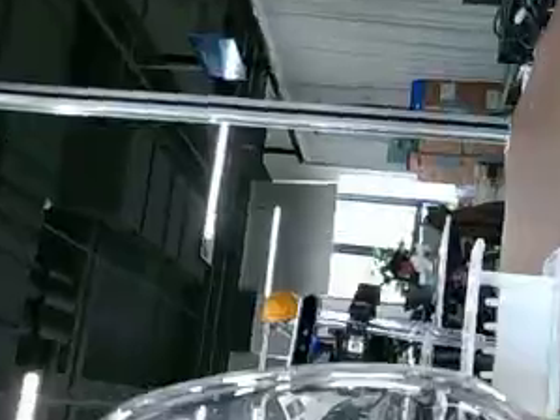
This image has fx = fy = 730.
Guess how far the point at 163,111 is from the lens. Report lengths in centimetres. Roughly 141.4 centimetres from the viewpoint.
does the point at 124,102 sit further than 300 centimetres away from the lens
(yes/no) no
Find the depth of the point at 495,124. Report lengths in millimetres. It's about 1299 millimetres away.
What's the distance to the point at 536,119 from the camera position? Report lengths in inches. That's 39.7 inches.
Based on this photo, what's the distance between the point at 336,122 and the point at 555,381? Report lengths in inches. Roughly 30.0 inches in a straight line.
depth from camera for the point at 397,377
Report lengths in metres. Maybe 0.208 metres.
